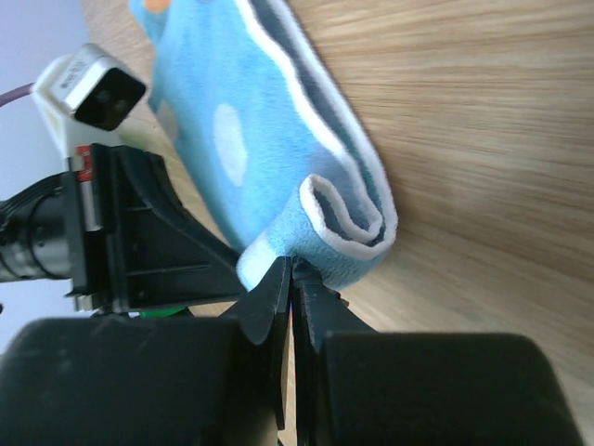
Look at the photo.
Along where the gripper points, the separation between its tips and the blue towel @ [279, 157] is 1.7 inches.
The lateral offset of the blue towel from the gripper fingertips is 0.2 inches left.
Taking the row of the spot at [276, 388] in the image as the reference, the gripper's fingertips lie above it.
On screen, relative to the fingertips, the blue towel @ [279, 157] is higher.
